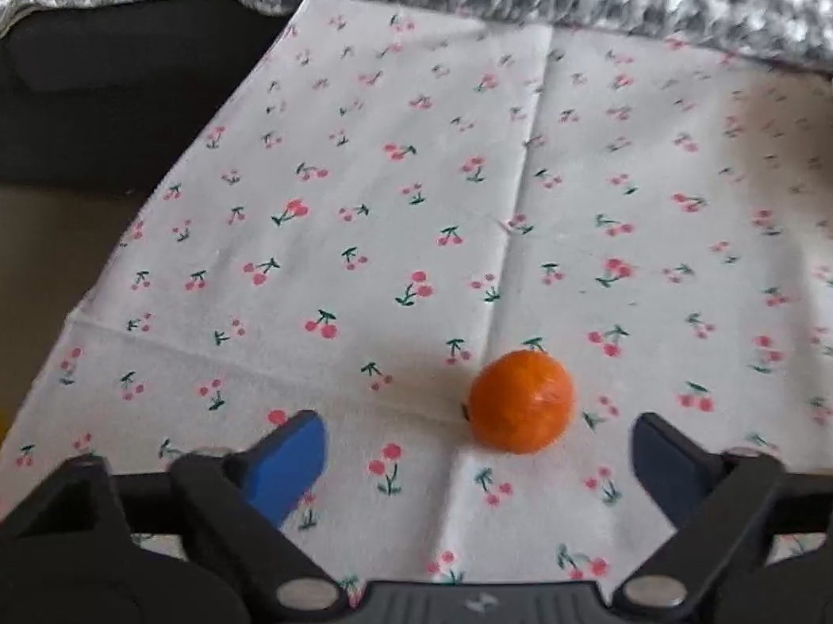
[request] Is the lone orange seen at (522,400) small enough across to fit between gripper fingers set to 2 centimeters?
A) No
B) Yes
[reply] A
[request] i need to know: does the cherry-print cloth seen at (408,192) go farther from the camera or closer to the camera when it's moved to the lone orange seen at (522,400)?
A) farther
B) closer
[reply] B
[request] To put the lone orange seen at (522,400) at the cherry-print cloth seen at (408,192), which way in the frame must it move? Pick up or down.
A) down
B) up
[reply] B
